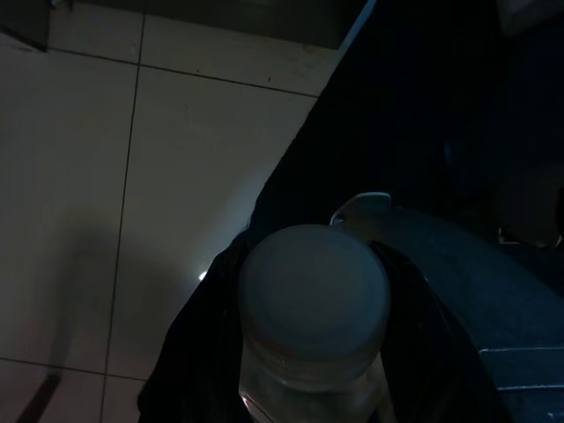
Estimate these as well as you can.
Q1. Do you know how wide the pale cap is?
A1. 1.3in

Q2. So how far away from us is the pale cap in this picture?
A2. 3.2in

